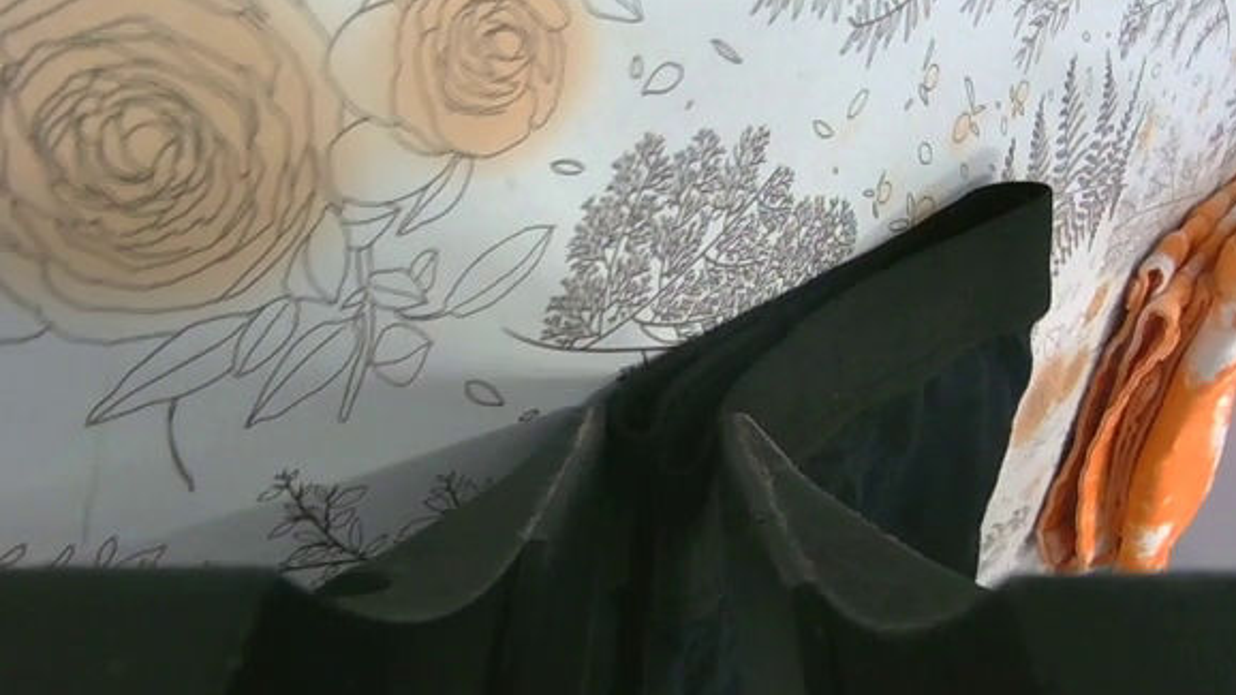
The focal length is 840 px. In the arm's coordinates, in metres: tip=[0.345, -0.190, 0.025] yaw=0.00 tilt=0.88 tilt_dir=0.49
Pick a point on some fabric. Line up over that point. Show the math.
Fabric: at (415, 118)
Where the gripper would land: (659, 429)
Error right in the picture ≈ -0.034 m
Error up in the picture ≈ 0.060 m
Picture right, in the arm's axes = (cos(yaw), sin(yaw)) = (cos(0.00), sin(0.00)) = (1.000, 0.000)
Picture up, in the arm's axes = (-sin(yaw), cos(yaw)) = (0.000, 1.000)
Move = error right * picture right + error up * picture up = -0.034 * (1.000, 0.000) + 0.060 * (0.000, 1.000) = (-0.034, 0.060) m
New position = tip + move = (0.345, -0.190) + (-0.034, 0.060) = (0.311, -0.130) m
Length of the move = sqrt((-0.034)^2 + 0.060^2) = 0.069 m
Already lined up (within 0.02 m)? 0.069 >= 0.02, so no
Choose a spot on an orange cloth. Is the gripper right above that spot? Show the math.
Orange cloth: at (1204, 298)
Where the gripper would land: (659, 429)
Error right in the picture ≈ 0.357 m
Error up in the picture ≈ -0.095 m, after correcting for the viewing angle (in raw pixels, the point is above the landing spot)
Picture right, in the arm's axes = (cos(yaw), sin(yaw)) = (cos(0.00), sin(0.00)) = (1.000, 0.000)
Picture up, in the arm's axes = (-sin(yaw), cos(yaw)) = (0.000, 1.000)
Move = error right * picture right + error up * picture up = 0.357 * (1.000, 0.000) + (-0.095) * (0.000, 1.000) = (0.357, -0.095) m
New position = tip + move = (0.345, -0.190) + (0.357, -0.095) = (0.702, -0.285) m
Length of the move = sqrt(0.357^2 + (-0.095)^2) = 0.369 m
Lined up (within 0.02 m)? 0.369 >= 0.02, so no
